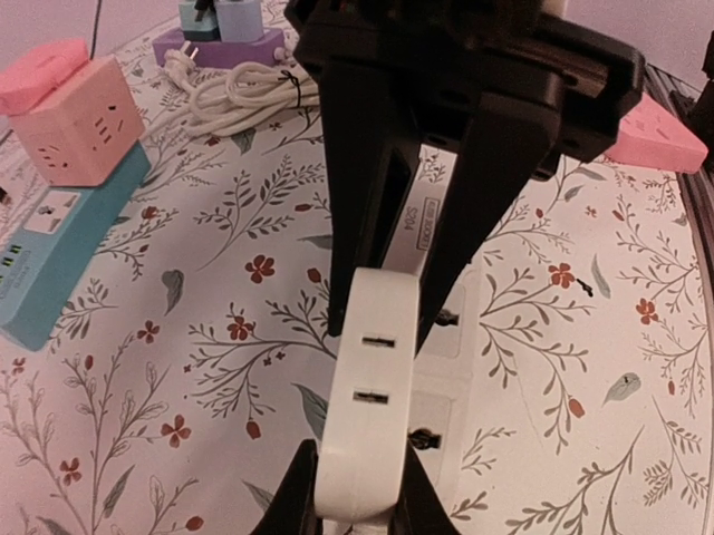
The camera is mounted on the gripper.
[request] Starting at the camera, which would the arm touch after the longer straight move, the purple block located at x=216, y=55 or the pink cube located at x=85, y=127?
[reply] the purple block
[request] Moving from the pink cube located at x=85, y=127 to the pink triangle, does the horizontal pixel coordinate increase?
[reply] yes
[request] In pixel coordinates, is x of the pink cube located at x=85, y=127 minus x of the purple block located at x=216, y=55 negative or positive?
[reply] negative
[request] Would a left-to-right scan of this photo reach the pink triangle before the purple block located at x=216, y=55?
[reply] no
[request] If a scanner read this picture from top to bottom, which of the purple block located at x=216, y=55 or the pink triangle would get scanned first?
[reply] the purple block
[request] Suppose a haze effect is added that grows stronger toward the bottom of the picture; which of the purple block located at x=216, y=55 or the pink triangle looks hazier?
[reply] the pink triangle
